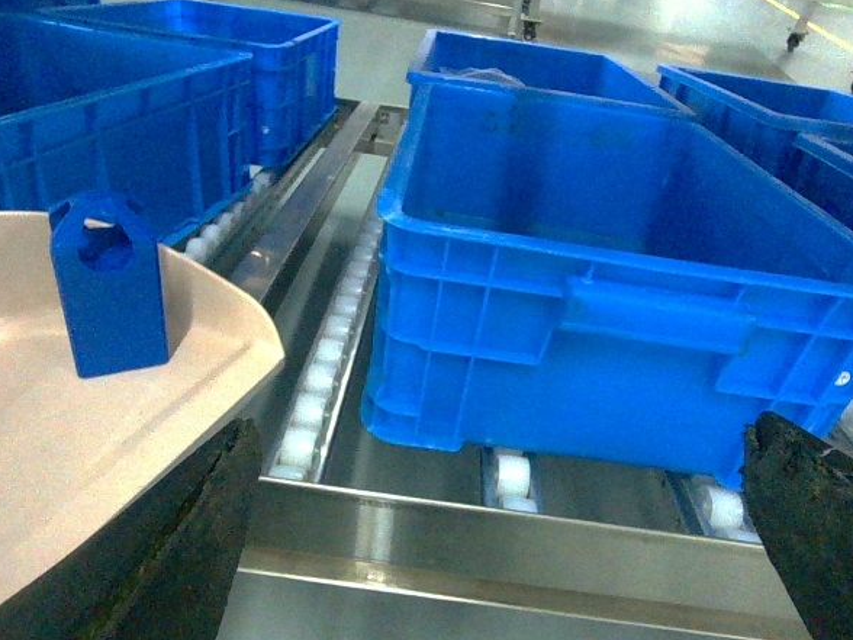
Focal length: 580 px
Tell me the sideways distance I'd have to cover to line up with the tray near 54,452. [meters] Left: 0.179 meters
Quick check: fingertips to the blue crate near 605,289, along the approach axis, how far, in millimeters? ~200 millimeters
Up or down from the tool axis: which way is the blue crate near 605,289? Down
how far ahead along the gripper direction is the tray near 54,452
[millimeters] ~116 millimeters
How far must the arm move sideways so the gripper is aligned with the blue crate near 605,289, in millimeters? Right: 87 millimeters
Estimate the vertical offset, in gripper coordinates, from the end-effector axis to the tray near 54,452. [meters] Down: 0.121 meters
